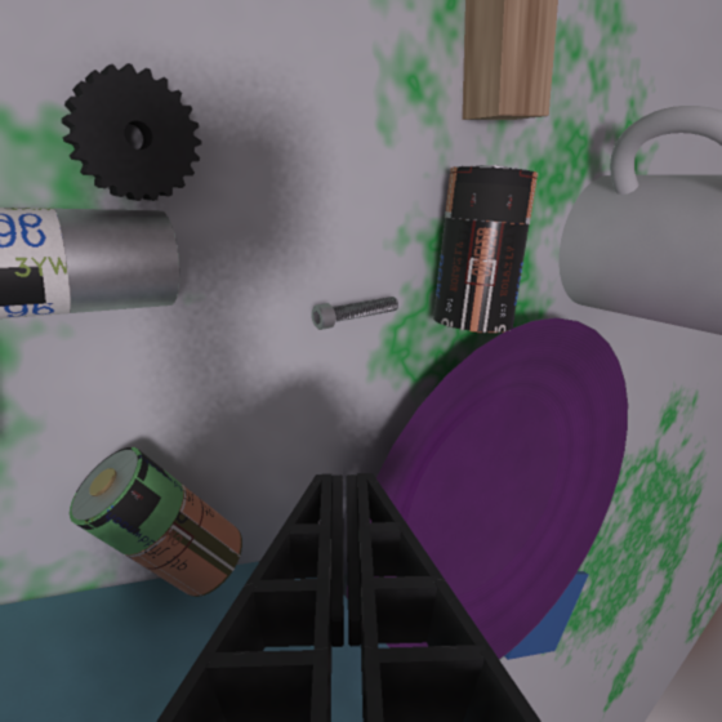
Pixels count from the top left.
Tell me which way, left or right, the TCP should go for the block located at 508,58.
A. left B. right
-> B. right
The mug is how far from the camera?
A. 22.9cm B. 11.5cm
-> A. 22.9cm
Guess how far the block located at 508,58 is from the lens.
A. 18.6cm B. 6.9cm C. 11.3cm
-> A. 18.6cm
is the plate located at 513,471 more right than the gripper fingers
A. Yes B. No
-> A. Yes
